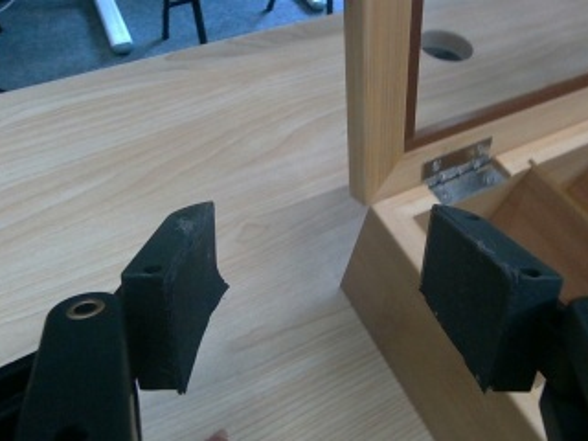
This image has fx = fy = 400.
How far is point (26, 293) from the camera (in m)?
0.210
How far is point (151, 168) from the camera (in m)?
0.262
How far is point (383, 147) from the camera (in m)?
0.150
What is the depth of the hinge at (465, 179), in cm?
17.0
